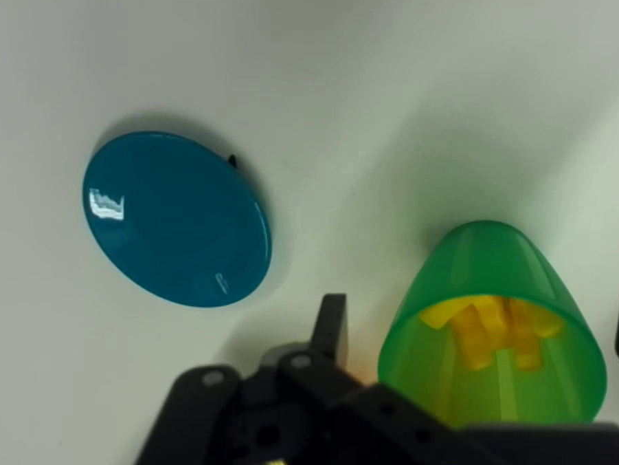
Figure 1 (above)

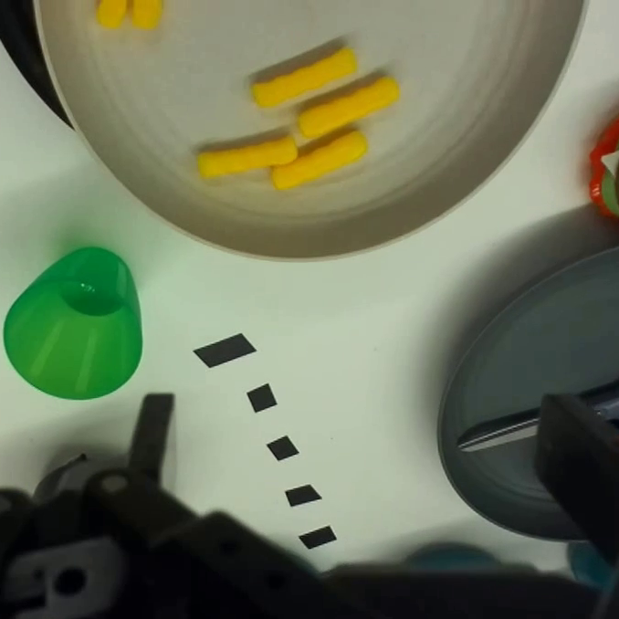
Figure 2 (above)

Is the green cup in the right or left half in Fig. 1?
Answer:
Right
